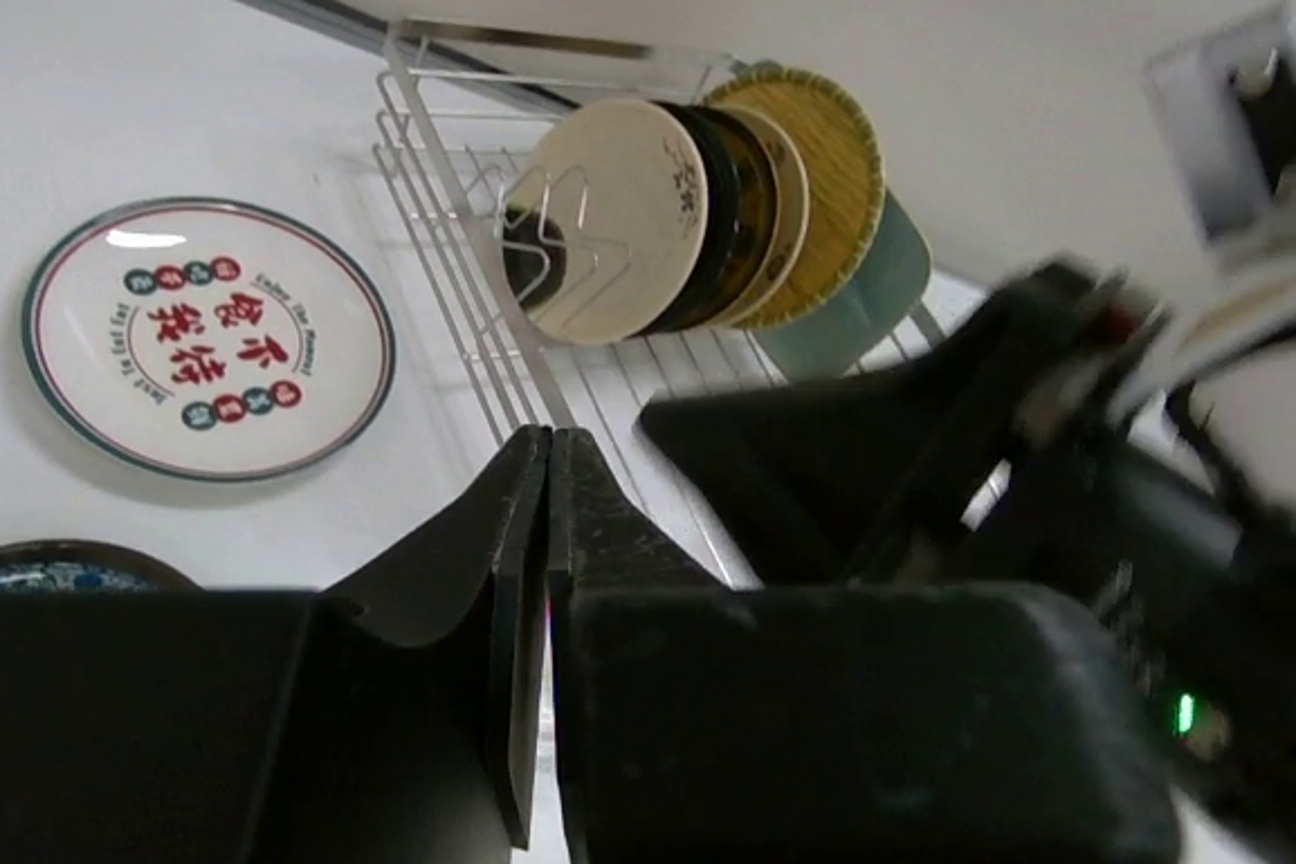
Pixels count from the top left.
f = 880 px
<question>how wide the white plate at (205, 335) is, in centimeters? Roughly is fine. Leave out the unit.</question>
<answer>18</answer>
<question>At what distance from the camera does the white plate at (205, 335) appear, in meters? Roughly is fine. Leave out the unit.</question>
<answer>0.45</answer>
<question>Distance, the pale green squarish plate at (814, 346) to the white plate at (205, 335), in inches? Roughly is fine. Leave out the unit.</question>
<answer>14</answer>
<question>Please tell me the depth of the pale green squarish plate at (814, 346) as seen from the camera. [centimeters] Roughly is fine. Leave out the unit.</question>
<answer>57</answer>
